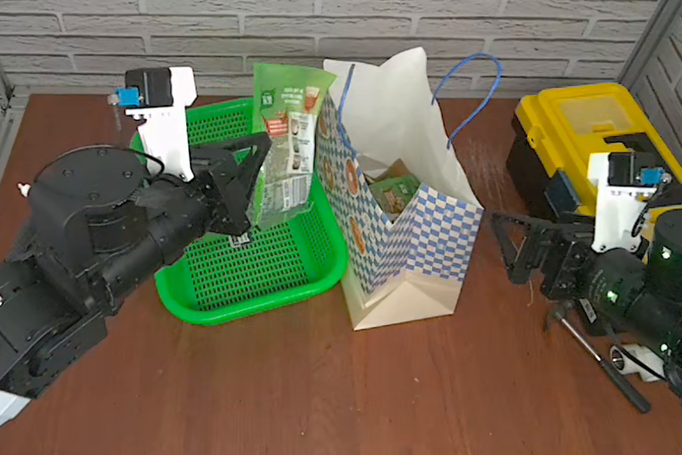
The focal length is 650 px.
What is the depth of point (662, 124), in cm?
113.2
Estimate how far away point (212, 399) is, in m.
0.870
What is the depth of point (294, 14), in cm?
113.1
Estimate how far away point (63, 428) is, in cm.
84.6
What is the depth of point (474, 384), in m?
0.886
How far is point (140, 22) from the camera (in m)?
1.147
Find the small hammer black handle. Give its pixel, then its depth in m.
(559, 310), 0.945 m
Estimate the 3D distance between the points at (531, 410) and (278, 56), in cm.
71.3
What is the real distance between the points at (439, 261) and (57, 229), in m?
0.573
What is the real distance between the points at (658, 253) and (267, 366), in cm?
55.7
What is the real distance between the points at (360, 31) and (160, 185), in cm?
71.4
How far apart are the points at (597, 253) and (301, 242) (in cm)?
50.2
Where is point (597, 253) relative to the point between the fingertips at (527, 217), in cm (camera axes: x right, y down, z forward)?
2.4, 2.4, -10.2
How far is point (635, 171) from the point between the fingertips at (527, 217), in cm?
14.1
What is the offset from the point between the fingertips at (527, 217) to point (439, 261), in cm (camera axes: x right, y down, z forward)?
-5.3, 7.2, 16.1
